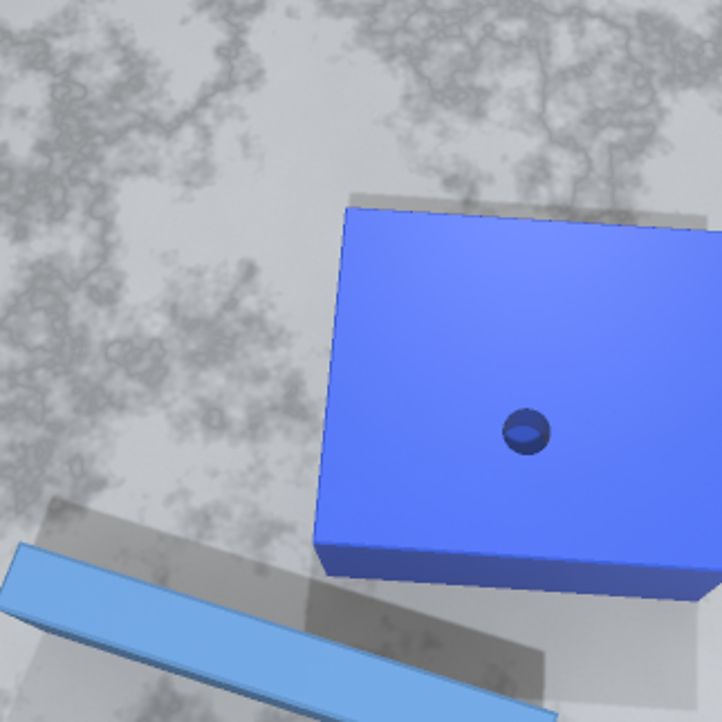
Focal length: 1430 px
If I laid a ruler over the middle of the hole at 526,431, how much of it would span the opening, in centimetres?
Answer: 0.9
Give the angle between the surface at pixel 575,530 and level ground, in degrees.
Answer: 0
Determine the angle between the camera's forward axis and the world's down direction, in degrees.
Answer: 18
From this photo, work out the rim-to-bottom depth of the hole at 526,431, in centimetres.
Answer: 1.3
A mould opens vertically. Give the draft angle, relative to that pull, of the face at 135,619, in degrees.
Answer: 90
